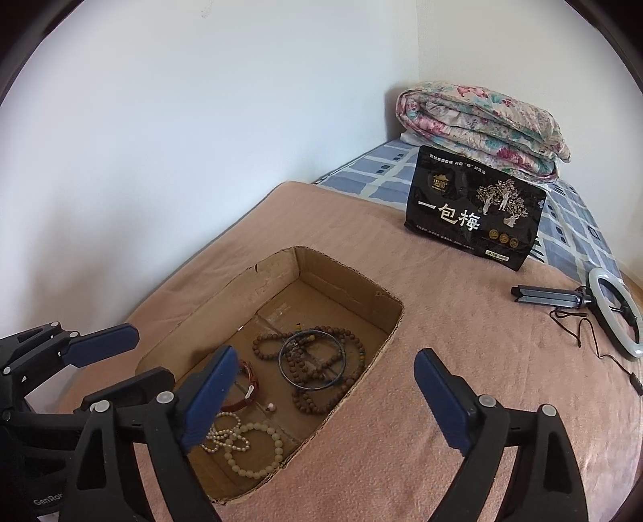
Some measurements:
How far does the camera sit from the spot at pixel <398, 227>? In cm, please. Number only.
Answer: 42.5
Estimate the camera's range to the spot at pixel <471, 218>. In cm, please. Number only.
Answer: 34.4
What's the camera depth reading for the spot at pixel <373, 193>? In cm, please. Number only.
Answer: 55.4
how far away is the spot at pixel <256, 168> from the spot at pixel <398, 227>
In cm, please. Number only.
Answer: 31.1
Give the depth of the spot at pixel <313, 381> relative to the camera. In cm, please. Number only.
Answer: 24.2
What's the depth to the spot at pixel <256, 168>? In cm, please. Number only.
Answer: 47.0
Give the depth of the spot at pixel <337, 121> relative to the camera. In cm, please. Number only.
Answer: 61.6
What distance separates the spot at pixel <471, 218> from the spot at pixel <146, 133>? In cm, please. Number only.
Answer: 53.0
